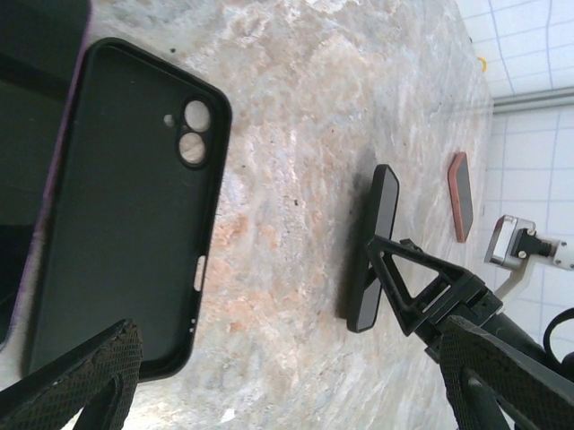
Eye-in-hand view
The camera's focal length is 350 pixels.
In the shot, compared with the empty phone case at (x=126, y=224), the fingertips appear lower.
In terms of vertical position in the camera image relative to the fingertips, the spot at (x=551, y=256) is further up.
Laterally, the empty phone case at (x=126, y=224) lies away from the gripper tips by 7.4 cm to the left.
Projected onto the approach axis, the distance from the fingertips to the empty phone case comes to 6.8 cm.
